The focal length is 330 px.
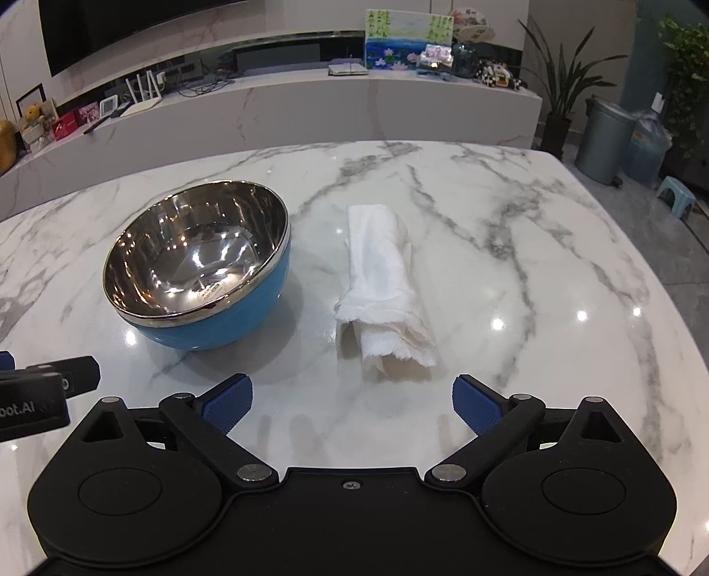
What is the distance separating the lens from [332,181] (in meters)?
0.36

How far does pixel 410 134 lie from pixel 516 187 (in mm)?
1100

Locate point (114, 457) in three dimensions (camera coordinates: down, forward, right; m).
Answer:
(0.033, 0.050, -0.050)

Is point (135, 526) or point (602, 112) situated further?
point (602, 112)

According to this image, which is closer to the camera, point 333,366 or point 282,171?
point 333,366

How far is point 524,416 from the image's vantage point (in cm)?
7.6

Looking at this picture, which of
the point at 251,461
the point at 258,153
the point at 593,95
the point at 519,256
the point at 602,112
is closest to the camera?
the point at 251,461

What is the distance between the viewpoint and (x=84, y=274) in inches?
10.82

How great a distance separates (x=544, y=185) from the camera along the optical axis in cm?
37.3

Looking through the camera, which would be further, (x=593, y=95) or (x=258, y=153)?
(x=593, y=95)

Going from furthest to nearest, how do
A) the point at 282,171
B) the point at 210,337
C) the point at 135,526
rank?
the point at 282,171 → the point at 210,337 → the point at 135,526

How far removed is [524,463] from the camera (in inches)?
2.15

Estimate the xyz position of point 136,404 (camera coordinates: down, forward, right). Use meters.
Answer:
(0.075, 0.190, -0.153)

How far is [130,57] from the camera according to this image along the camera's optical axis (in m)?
1.02

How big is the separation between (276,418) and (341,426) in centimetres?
4.0

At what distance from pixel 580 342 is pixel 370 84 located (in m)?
1.27

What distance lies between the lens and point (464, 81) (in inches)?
45.51

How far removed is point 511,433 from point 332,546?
0.05 meters

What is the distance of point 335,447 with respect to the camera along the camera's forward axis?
0.18 metres

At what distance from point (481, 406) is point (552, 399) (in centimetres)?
13.0

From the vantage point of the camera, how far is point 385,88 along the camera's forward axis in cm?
113.6

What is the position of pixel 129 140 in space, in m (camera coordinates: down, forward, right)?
(-0.734, 1.150, -1.035)

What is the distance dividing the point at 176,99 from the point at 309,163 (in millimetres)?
1231
